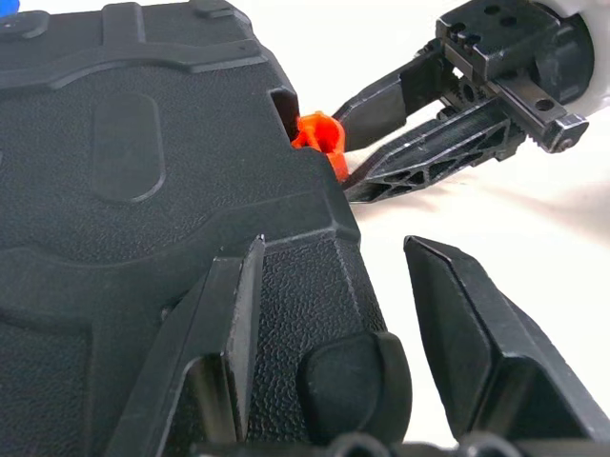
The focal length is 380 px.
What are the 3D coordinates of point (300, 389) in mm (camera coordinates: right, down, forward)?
(-1, 37, 88)

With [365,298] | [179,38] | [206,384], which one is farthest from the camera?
[179,38]

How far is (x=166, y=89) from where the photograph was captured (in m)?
0.149

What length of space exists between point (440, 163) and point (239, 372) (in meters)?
0.119

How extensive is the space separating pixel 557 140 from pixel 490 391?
10.2 cm

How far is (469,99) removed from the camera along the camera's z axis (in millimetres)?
152

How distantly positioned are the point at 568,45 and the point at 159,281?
15.9 cm

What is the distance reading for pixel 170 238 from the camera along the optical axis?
0.108m

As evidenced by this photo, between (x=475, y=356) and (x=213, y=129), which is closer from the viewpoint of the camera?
(x=475, y=356)

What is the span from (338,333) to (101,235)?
72mm

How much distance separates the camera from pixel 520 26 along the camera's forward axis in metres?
0.135

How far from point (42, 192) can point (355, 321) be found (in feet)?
0.335

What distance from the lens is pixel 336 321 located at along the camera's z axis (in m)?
0.101

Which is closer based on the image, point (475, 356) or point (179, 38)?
point (475, 356)

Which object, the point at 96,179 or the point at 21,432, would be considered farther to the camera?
the point at 96,179

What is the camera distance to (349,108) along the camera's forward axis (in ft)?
0.553

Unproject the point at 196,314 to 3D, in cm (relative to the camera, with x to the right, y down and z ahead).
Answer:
(-1.9, 1.5, 6.8)

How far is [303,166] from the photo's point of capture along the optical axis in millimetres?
129

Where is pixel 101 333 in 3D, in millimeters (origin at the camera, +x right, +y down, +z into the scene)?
(-49, 25, 90)

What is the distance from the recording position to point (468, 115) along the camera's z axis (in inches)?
5.67

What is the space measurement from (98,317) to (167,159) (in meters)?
0.057

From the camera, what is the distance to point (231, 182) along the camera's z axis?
122 millimetres

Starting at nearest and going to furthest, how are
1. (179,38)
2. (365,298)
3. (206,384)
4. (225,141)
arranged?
1. (206,384)
2. (365,298)
3. (225,141)
4. (179,38)
